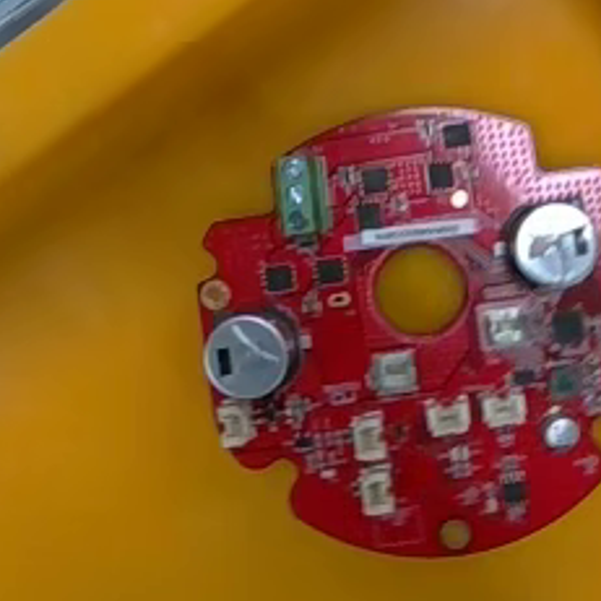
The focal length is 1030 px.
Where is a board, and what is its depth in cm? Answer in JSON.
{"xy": [422, 323], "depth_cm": 21.3}
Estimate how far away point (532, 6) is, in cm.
21.1
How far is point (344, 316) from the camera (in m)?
0.21
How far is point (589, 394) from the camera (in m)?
0.21
